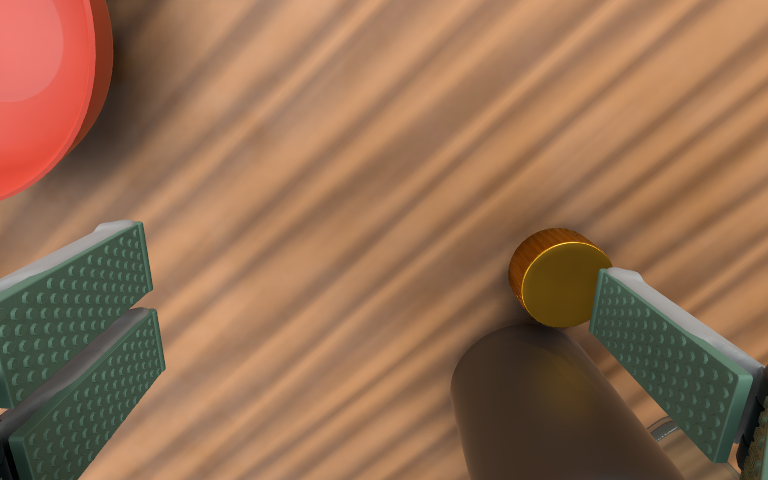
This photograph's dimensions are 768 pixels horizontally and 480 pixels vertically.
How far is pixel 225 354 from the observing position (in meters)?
0.255

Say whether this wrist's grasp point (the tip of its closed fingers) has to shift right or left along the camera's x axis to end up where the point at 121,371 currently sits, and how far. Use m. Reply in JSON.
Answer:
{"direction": "left", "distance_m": 0.082}

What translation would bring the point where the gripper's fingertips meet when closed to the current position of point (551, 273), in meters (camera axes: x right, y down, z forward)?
(0.082, -0.006, 0.045)

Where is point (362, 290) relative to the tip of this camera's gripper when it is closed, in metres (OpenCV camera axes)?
(-0.009, 0.004, 0.070)

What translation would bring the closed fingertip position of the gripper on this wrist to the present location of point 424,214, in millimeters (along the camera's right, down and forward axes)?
(23, -35, 58)

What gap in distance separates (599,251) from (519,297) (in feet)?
0.140

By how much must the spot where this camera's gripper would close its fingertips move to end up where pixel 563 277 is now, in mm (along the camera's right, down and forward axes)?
(88, -4, 46)

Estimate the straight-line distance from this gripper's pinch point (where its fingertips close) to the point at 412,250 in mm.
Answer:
68

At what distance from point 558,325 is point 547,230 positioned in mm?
47

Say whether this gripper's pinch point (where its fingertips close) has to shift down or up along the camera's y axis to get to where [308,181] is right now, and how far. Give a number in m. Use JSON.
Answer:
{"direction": "up", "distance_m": 0.051}

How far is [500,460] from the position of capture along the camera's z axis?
7.08 inches

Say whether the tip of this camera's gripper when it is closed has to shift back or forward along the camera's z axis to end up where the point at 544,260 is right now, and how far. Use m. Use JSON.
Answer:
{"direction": "forward", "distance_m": 0.043}

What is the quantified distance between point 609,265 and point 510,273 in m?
0.046

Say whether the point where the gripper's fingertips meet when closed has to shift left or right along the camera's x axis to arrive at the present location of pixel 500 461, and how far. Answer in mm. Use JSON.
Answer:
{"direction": "right", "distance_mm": 48}

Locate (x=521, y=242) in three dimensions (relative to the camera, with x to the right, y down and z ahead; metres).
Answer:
(0.071, 0.001, 0.238)

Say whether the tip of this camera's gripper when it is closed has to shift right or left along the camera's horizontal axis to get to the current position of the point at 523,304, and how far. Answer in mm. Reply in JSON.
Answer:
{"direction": "right", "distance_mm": 71}

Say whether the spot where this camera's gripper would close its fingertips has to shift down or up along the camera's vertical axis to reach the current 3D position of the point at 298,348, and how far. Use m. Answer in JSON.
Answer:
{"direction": "down", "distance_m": 0.038}

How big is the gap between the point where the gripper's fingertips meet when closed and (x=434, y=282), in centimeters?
7.6

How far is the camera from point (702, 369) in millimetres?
120

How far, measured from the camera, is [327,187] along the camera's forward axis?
227 mm
